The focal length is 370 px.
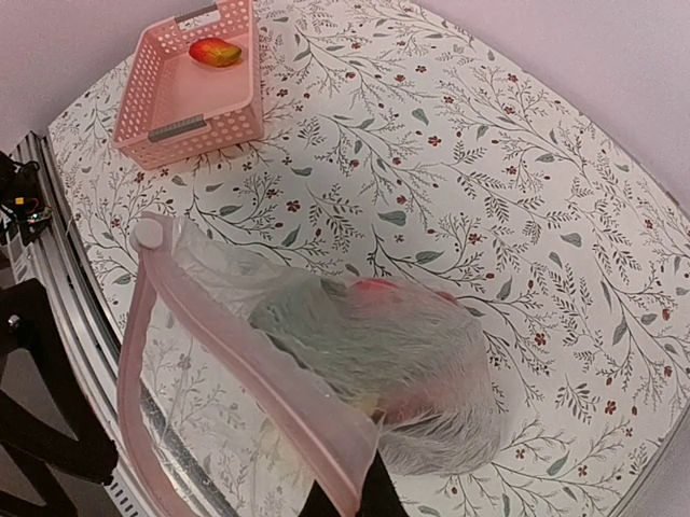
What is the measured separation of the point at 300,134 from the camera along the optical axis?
47.6 cm

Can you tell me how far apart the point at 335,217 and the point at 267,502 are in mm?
334

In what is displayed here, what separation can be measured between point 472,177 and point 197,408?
1.399 ft

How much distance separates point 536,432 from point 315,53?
24.11 inches

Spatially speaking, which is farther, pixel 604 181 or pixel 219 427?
pixel 604 181

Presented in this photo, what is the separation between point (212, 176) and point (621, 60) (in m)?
0.587

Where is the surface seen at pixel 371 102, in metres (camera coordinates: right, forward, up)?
(0.034, 0.485, 0.215)

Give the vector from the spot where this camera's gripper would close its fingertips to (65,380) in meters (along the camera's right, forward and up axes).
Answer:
(-0.103, 0.007, 0.007)

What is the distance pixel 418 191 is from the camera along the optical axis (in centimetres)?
43.2

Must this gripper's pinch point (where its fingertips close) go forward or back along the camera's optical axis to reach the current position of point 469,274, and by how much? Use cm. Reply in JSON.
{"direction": "forward", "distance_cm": 29.9}

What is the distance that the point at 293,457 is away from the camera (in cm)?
34.1

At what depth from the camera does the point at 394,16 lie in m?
0.556

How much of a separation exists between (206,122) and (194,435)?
1.208 feet

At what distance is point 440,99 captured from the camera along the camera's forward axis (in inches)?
18.85

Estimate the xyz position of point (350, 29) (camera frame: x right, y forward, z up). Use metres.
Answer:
(0.007, 0.550, 0.389)

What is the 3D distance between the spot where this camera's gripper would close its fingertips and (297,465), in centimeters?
30.1

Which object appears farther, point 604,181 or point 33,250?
point 33,250

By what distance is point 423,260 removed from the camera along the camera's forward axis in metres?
0.402

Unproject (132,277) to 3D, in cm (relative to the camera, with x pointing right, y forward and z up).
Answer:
(-28.2, 42.6, -2.8)

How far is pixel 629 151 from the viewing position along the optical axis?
1.449 ft

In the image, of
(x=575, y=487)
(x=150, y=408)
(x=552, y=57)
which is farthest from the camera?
(x=552, y=57)

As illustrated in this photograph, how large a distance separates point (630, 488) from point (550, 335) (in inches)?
9.08

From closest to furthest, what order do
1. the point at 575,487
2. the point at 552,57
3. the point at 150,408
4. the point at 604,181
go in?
the point at 575,487, the point at 150,408, the point at 604,181, the point at 552,57

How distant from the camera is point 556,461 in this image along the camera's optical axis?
31.2cm

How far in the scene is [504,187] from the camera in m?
0.424

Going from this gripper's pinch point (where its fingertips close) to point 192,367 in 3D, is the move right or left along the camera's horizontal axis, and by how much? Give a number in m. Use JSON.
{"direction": "left", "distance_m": 0.178}
